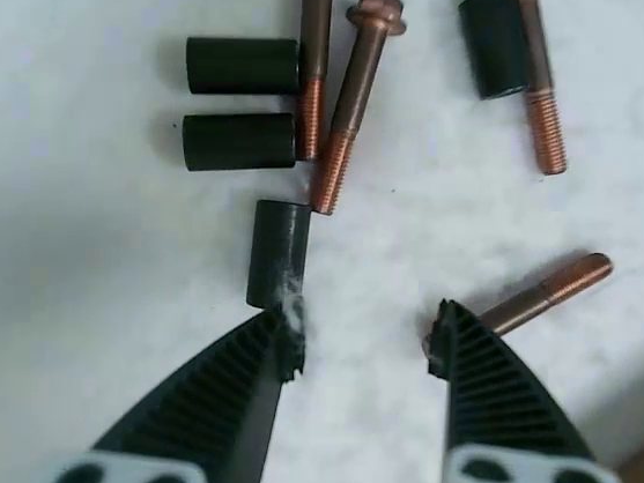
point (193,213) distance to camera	17.0 cm.
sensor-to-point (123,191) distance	16.7 cm.
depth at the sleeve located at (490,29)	16.6 cm.
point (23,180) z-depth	16.4 cm.
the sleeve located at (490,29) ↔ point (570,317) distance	10.5 cm.
